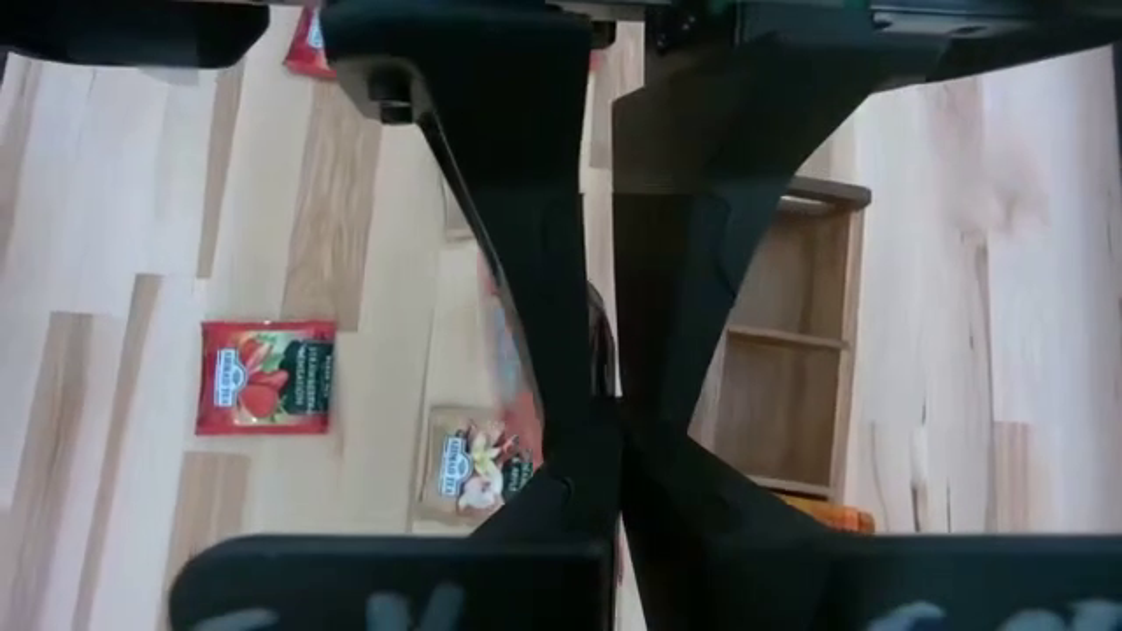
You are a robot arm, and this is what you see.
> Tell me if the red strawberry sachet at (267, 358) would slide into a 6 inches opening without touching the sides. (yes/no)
yes
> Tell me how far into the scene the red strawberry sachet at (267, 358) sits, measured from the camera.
It's roughly 0.328 meters from the lens.
